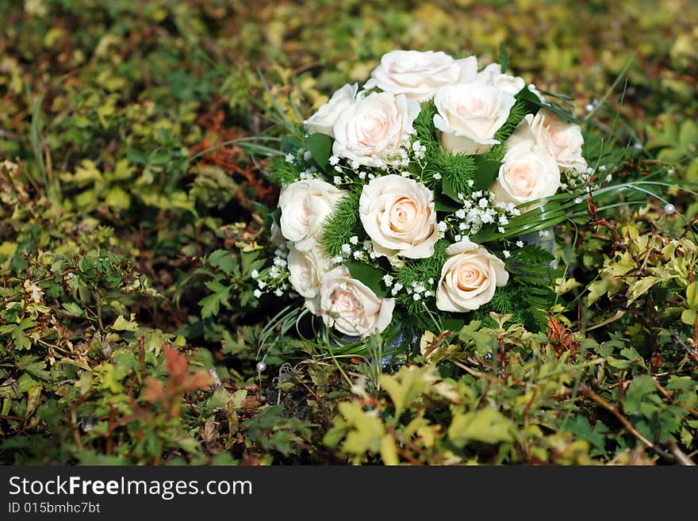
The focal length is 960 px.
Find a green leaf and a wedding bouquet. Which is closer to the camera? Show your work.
Green leaf: at (480, 427), depth ≈ 59.3 cm
Wedding bouquet: at (427, 197), depth ≈ 67.2 cm
Depths: 59.3 < 67.2
Closer to the camera: green leaf
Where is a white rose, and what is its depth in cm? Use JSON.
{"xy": [420, 73], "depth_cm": 71.7}
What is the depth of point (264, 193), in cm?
85.4
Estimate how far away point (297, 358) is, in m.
0.741
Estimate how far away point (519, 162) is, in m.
0.693
